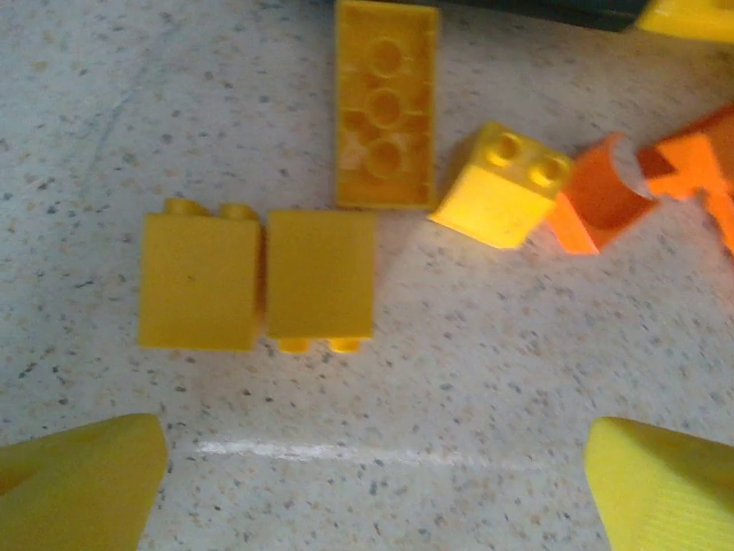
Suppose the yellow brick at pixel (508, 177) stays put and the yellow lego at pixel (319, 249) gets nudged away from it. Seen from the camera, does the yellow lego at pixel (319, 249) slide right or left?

left

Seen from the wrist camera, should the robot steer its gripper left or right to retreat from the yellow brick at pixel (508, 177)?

left

